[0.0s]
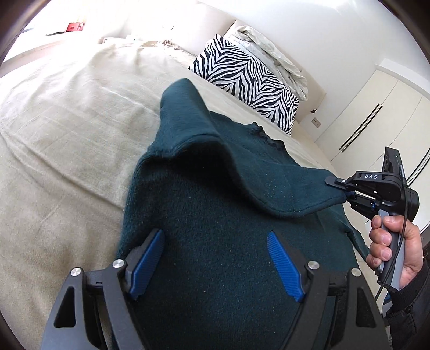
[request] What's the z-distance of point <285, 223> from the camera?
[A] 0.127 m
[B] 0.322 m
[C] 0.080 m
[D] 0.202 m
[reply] [D] 0.202 m
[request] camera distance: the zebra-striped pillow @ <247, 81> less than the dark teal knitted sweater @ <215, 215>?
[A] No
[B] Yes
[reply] [A] No
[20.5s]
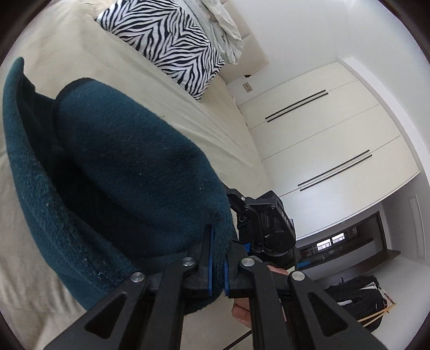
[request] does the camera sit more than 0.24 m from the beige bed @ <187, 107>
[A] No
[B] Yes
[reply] [B] Yes
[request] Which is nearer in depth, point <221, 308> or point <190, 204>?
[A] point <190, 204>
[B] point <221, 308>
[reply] [A] point <190, 204>
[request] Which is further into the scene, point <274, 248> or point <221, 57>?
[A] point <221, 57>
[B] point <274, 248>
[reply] [A] point <221, 57>
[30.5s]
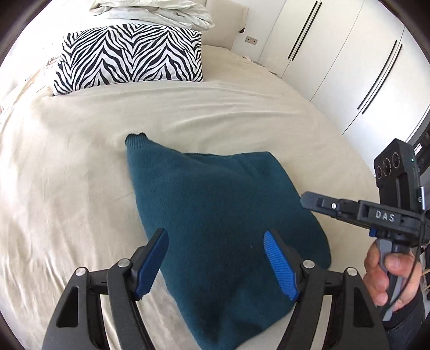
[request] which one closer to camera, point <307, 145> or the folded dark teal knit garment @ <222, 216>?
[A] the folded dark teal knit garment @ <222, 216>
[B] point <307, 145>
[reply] [A] the folded dark teal knit garment @ <222, 216>
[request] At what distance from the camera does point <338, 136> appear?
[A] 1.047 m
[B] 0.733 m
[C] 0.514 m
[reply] [B] 0.733 m
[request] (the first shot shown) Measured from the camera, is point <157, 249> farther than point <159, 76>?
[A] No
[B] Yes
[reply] [A] No
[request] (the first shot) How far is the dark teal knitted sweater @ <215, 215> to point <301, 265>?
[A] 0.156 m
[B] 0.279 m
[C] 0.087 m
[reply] [C] 0.087 m
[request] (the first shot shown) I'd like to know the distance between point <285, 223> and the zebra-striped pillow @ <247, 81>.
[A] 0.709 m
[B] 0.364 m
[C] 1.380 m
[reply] [A] 0.709 m
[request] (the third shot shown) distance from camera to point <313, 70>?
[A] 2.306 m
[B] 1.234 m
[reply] [B] 1.234 m
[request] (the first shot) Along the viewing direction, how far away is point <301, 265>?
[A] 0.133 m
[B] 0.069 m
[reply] [B] 0.069 m
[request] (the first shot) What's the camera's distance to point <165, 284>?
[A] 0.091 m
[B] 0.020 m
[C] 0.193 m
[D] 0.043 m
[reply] [A] 0.091 m
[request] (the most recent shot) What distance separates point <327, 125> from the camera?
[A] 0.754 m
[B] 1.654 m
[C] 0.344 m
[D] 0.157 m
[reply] [A] 0.754 m
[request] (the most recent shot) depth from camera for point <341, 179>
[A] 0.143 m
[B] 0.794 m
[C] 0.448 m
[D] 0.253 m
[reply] [C] 0.448 m
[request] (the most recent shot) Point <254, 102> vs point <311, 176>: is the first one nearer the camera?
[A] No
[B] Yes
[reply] [A] No
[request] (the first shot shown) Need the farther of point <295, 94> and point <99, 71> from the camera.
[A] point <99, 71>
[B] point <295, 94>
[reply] [B] point <295, 94>
